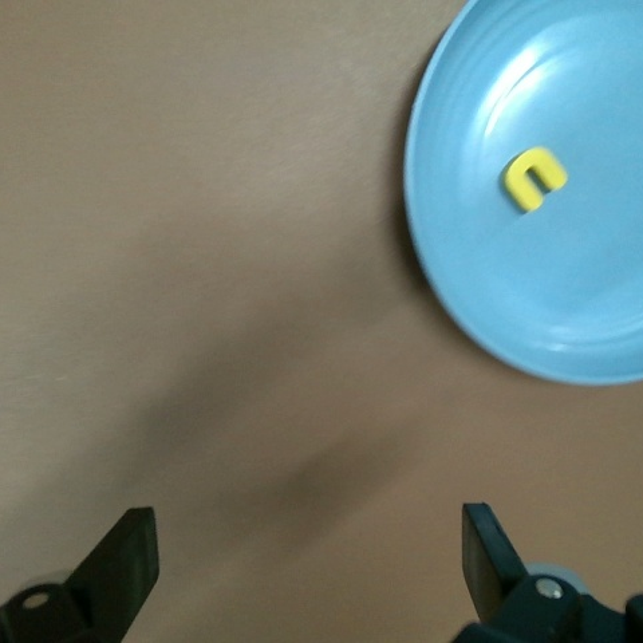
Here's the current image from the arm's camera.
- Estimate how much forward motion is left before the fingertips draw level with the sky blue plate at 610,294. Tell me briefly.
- Estimated 3.9 inches.
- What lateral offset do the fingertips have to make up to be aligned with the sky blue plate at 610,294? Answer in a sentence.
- I'd say 5.7 inches right.
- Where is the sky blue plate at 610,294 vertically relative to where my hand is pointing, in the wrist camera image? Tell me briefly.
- 2.5 inches up in the tool frame.
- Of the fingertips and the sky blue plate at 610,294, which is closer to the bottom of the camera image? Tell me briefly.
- The fingertips are closer to the bottom edge than the sky blue plate at 610,294.
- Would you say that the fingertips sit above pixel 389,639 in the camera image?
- Yes.
